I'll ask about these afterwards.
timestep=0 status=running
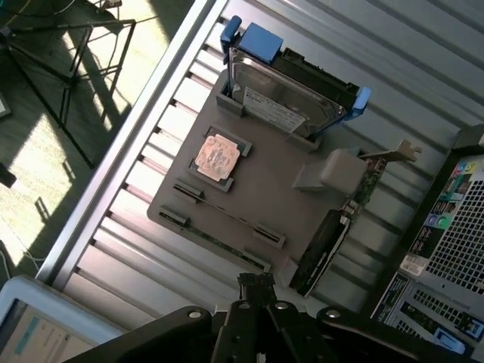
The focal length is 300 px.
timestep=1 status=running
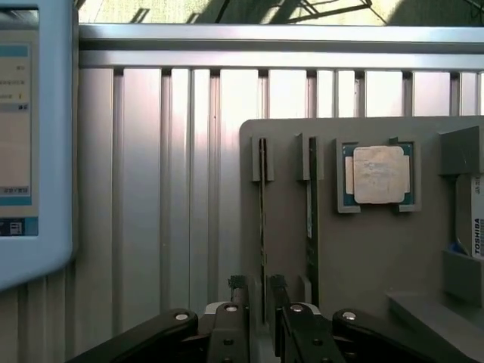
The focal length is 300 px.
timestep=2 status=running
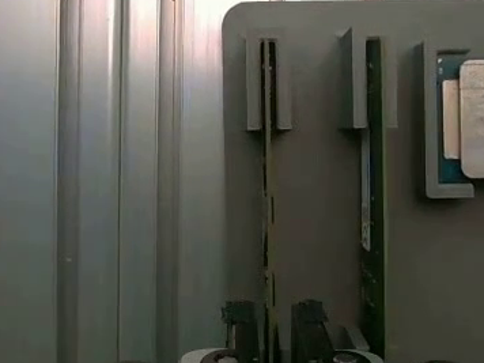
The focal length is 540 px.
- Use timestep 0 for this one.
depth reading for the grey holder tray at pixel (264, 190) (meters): 0.36
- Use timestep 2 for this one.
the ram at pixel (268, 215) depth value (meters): 0.19
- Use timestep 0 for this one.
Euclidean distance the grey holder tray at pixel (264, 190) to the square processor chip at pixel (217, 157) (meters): 0.07
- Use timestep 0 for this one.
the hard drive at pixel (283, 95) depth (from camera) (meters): 0.24
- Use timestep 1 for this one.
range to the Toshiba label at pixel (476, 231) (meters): 0.21
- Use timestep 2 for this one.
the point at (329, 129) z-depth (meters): 0.20
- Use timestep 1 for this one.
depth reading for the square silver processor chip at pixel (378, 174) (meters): 0.22
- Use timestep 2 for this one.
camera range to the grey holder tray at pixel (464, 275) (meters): 0.21
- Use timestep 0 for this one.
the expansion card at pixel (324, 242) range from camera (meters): 0.29
